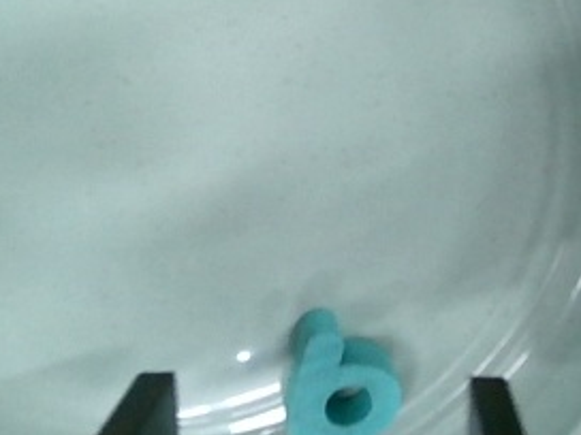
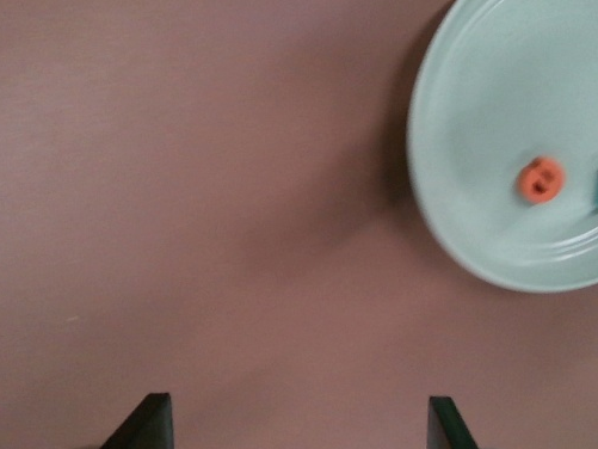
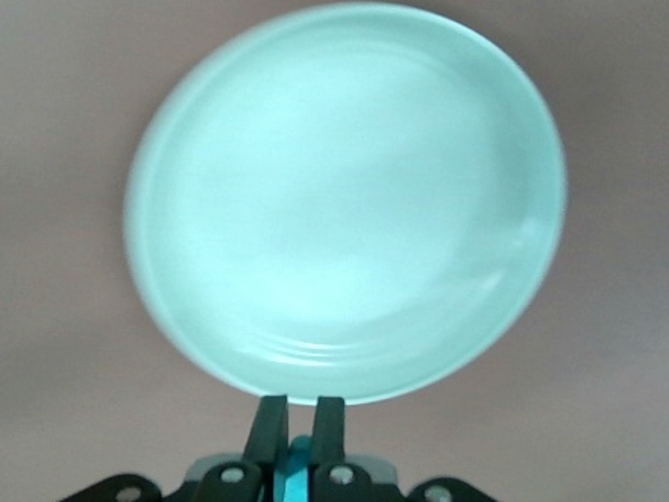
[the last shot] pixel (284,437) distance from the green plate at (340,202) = 0.149 m
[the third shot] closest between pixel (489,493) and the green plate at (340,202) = the green plate at (340,202)
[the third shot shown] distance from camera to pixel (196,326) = 0.288 m
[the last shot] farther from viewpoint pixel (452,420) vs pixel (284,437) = pixel (452,420)
